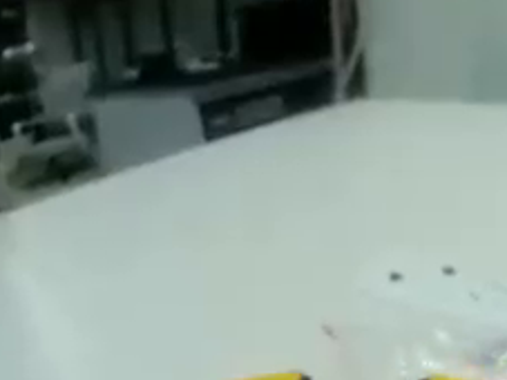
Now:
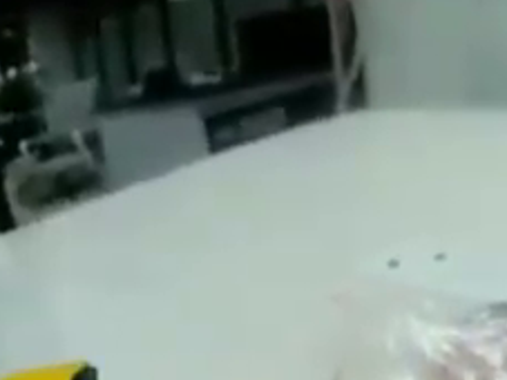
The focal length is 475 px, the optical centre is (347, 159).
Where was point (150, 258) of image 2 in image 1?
[128, 258]
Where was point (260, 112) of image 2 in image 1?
[256, 100]
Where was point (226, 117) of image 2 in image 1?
[222, 104]
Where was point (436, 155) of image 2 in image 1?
[442, 152]
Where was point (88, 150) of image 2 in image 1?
[81, 133]
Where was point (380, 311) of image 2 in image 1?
[382, 336]
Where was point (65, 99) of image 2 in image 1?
[61, 81]
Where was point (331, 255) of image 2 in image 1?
[327, 264]
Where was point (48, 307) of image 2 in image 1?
[14, 310]
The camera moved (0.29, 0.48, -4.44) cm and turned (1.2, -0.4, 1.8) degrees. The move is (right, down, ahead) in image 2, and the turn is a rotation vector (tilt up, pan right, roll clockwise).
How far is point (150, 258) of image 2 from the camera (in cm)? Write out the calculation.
In image 1: (128, 258)
Lens distortion: too large to triangulate
Depth by eye ≈ 40.9 cm
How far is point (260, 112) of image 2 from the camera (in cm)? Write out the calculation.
In image 1: (256, 100)
Lens distortion: small
Without the rotation = (256, 100) rotated by (-1.2, 0.4, -1.8) degrees = (258, 113)
Parallax in x = 258 − 260 = -2 px, too small to triangulate
Depth by eye ≈ 226.1 cm
